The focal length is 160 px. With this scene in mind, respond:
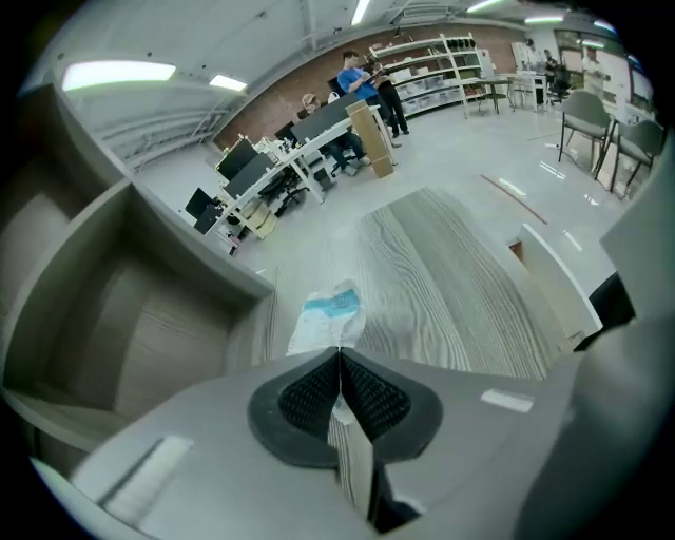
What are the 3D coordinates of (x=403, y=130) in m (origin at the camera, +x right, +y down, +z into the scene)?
(1.251, -2.615, 2.312)

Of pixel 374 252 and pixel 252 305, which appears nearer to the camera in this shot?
pixel 374 252

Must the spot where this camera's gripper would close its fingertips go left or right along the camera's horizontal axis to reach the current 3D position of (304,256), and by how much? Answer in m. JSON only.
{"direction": "left", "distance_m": 0.067}

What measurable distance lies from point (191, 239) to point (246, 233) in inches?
154.95

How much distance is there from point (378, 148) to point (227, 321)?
202.5 centimetres

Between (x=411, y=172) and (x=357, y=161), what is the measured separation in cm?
124.2

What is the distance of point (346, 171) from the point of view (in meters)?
2.37

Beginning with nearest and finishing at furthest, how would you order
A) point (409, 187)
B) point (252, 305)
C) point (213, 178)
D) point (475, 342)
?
point (475, 342) → point (252, 305) → point (409, 187) → point (213, 178)

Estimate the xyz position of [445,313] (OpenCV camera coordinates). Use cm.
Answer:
(9.7, 4.1, 12.3)

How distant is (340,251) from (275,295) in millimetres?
128

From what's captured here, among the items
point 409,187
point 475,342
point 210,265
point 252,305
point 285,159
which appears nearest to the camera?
point 475,342

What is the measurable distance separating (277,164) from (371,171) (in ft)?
4.16

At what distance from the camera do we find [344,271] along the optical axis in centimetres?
21.0

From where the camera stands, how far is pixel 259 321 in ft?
0.76

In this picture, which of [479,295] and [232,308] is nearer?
[479,295]

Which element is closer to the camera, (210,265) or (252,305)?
(210,265)

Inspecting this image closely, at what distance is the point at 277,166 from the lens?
1690 millimetres

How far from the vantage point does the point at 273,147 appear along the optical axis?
163.1 cm

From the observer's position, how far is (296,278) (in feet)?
0.82

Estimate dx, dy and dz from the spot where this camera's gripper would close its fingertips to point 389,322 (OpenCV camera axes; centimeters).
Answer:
(4.2, -0.1, 3.4)

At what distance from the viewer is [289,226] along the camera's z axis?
90.24 inches

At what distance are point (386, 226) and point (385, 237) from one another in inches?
0.89

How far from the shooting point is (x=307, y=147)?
1561 mm

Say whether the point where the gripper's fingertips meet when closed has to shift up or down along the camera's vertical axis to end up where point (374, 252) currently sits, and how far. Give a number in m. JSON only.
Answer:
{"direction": "up", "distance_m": 0.073}

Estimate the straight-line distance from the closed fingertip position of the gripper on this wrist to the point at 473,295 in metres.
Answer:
0.12

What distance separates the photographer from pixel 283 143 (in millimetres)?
1761

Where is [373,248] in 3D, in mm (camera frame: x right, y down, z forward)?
(49, -26, 208)
